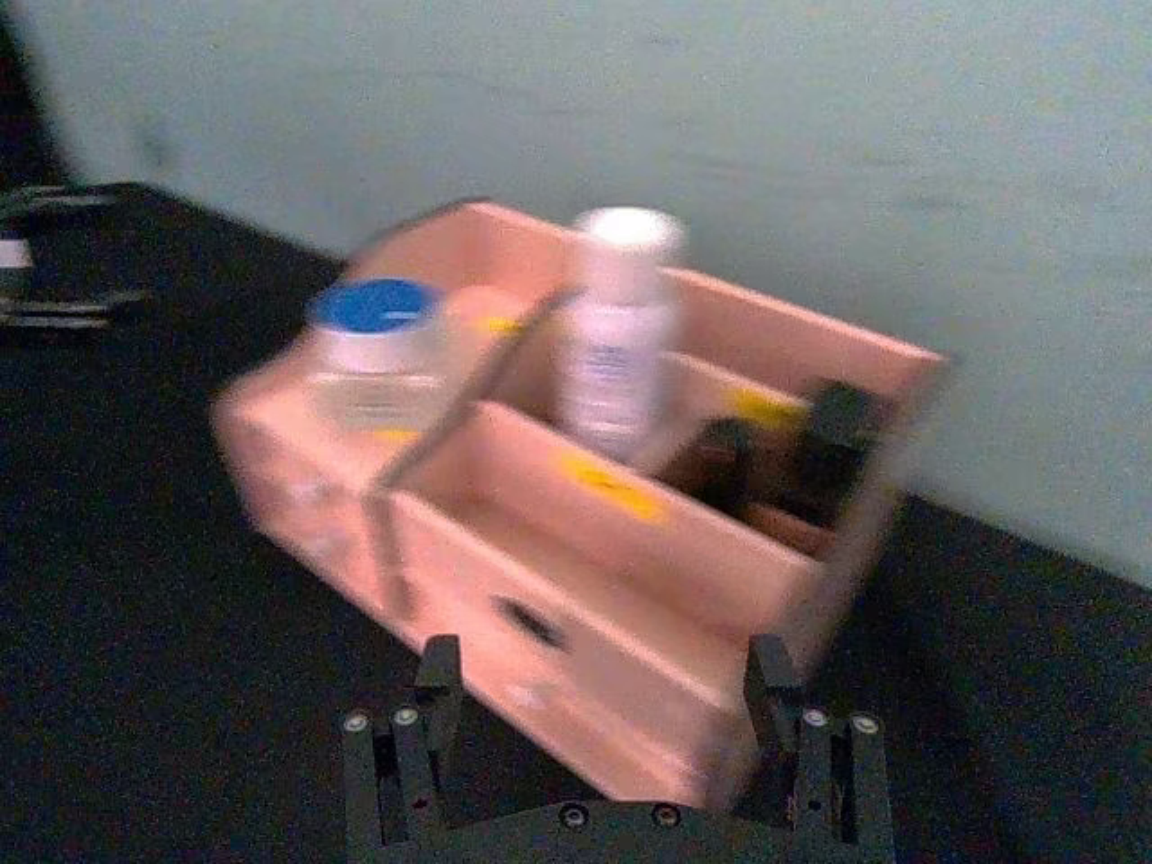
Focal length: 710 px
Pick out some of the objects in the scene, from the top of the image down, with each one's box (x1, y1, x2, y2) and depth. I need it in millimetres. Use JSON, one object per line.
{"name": "pink desk organizer", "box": [214, 202, 943, 808], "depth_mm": 307}
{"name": "white bottle", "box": [558, 207, 684, 461], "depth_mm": 290}
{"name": "clear jar with blue lid", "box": [310, 279, 452, 436], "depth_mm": 306}

